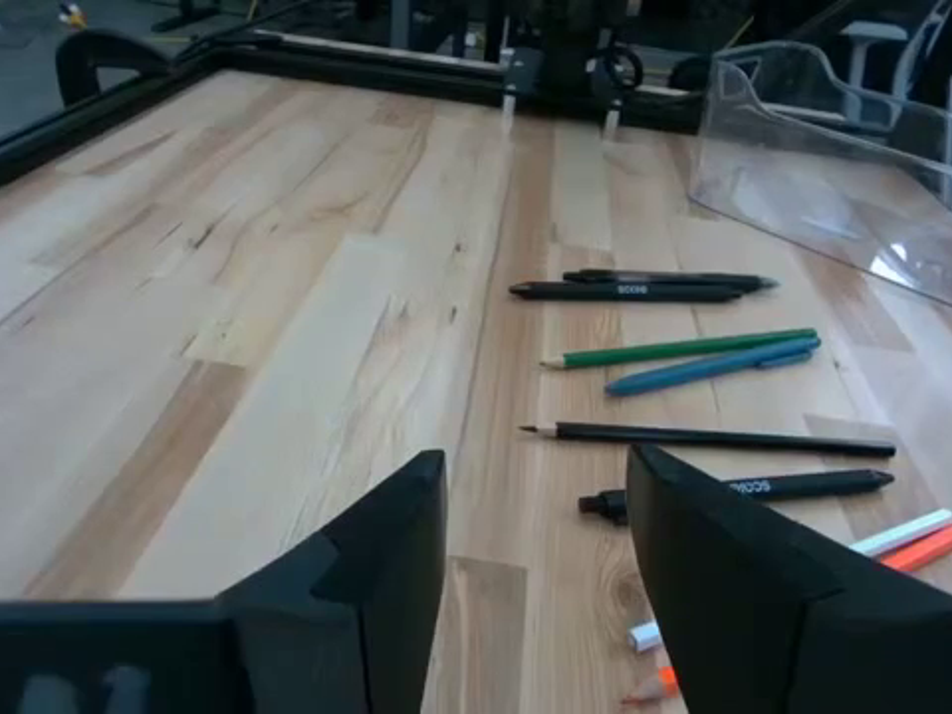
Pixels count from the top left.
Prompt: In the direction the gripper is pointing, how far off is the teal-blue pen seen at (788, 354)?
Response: 0.24 meters

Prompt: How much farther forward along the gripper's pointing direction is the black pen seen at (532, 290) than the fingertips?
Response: 0.27 meters

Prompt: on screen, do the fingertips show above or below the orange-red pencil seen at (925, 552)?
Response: Above

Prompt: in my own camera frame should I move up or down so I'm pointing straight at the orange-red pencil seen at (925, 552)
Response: Down

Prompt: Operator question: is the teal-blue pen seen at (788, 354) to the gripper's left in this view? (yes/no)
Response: No

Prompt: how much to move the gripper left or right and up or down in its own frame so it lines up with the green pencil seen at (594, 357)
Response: Right by 0.05 meters and down by 0.06 meters

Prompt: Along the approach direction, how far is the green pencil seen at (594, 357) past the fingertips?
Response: 0.22 meters

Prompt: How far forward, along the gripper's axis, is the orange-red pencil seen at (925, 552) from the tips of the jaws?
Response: 0.11 meters

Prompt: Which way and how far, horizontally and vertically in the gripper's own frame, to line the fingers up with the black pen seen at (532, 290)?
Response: Right by 0.02 meters and down by 0.03 meters

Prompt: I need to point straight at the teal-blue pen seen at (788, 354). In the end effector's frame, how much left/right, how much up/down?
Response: Right by 0.16 meters and down by 0.06 meters

